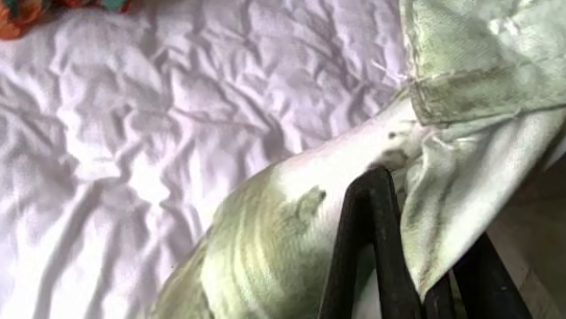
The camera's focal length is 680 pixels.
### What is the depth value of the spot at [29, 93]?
Maybe 30.7 inches.

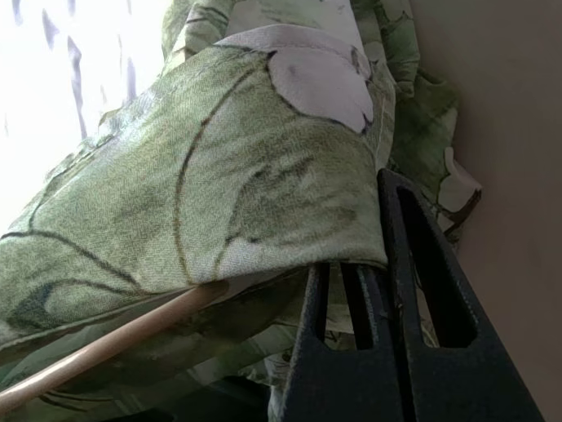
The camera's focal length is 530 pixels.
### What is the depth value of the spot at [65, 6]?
Maybe 17.5 inches.

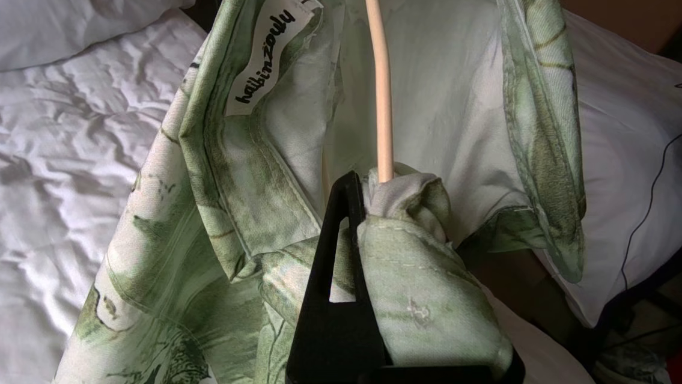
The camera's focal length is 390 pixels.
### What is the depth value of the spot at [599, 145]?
Maybe 37.5 inches.

